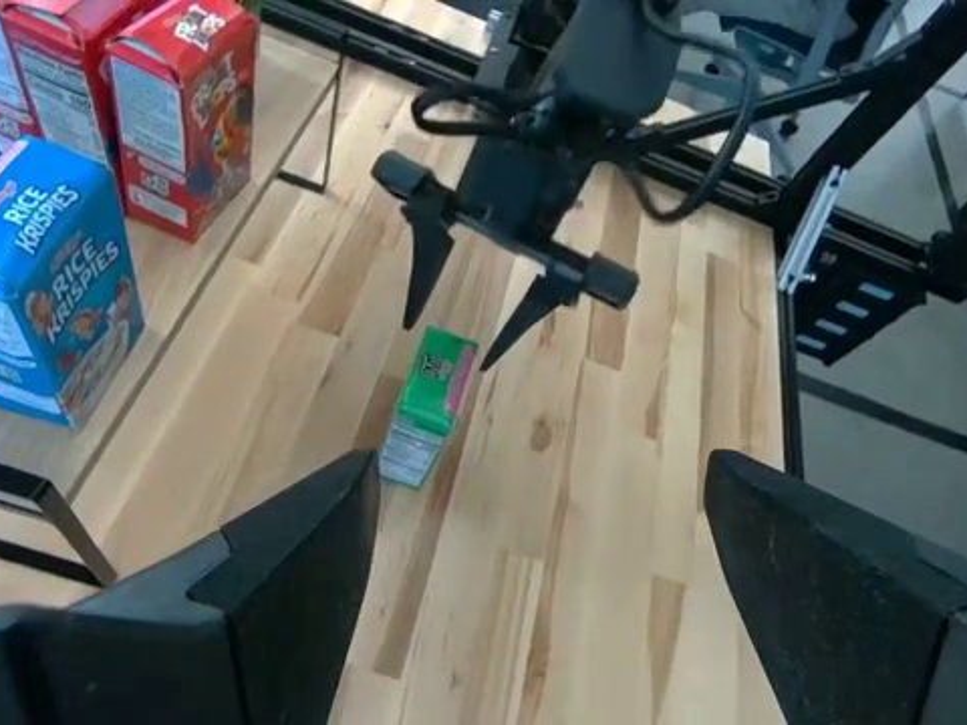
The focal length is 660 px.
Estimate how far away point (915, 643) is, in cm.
6.1
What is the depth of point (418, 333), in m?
0.60
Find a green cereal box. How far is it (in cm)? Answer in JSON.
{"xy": [432, 399], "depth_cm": 43.1}
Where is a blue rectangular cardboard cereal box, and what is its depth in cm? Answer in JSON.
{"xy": [19, 264], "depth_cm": 24.0}
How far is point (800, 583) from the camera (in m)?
0.08
